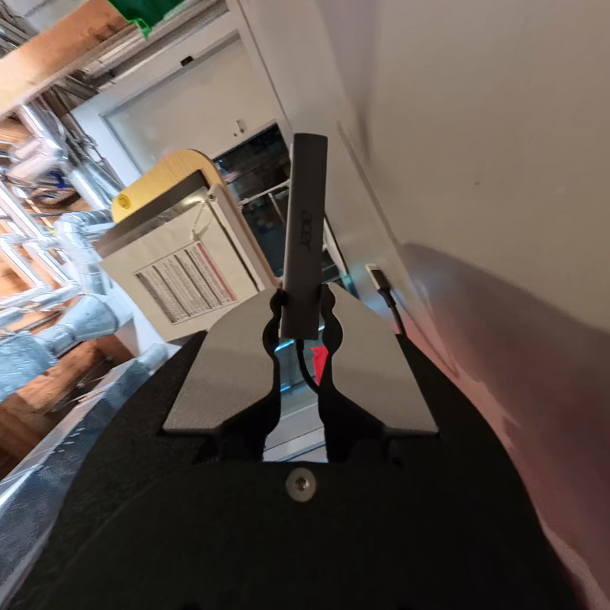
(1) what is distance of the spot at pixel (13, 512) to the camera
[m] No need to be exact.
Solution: 1.34
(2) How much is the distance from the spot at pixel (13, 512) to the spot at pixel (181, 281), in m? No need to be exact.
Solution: 1.92
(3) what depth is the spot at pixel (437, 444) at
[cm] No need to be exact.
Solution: 6
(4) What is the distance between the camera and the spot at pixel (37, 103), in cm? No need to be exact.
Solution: 238
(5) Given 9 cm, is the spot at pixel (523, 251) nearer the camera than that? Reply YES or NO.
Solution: YES.
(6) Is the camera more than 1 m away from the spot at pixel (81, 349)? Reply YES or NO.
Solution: YES.
